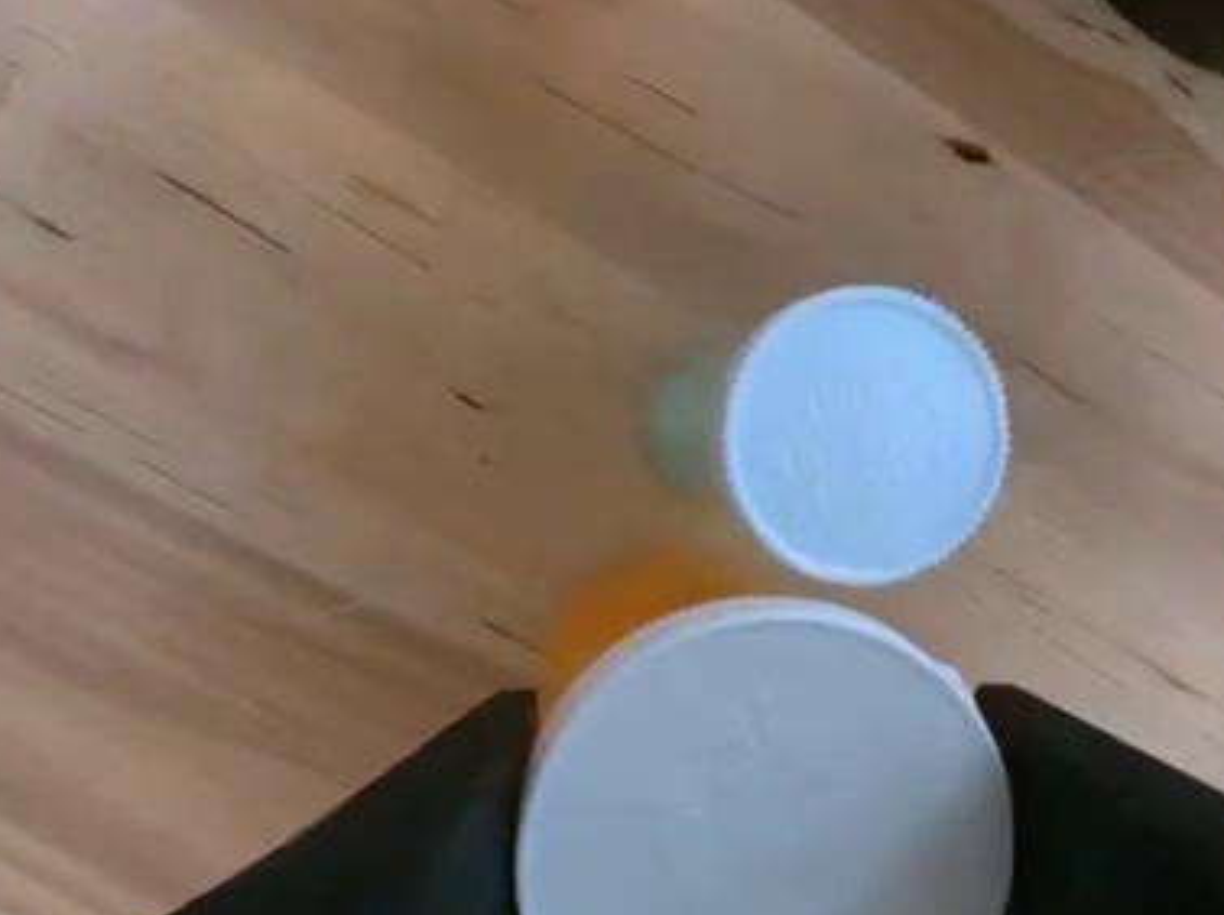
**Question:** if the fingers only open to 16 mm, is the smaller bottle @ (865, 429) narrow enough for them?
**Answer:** no

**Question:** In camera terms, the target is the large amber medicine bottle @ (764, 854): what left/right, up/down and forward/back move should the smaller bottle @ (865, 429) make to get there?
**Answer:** left by 9 mm, down by 36 mm, back by 5 mm

